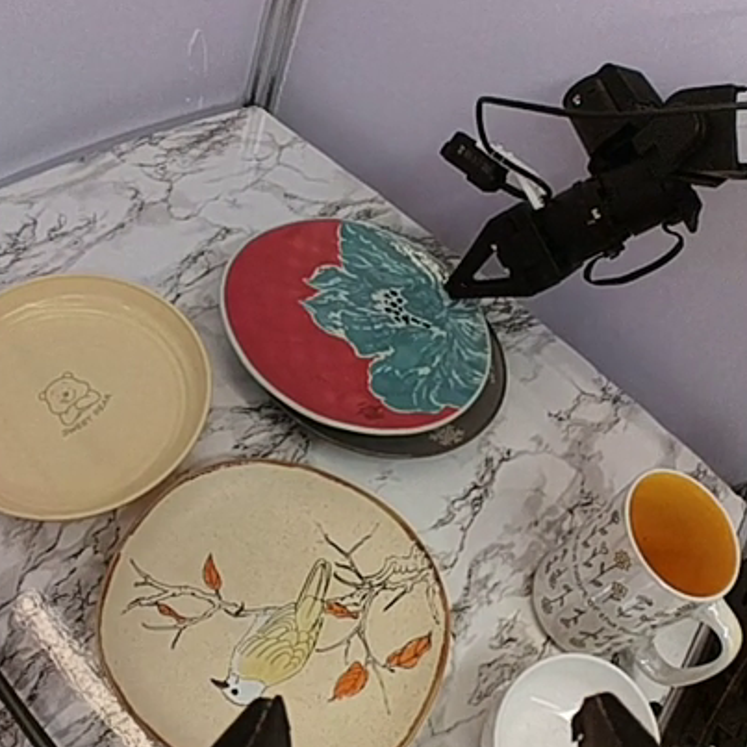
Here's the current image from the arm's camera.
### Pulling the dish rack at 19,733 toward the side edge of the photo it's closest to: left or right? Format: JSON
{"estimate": "left"}

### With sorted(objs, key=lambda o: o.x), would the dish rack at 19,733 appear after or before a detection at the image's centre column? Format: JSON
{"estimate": "before"}

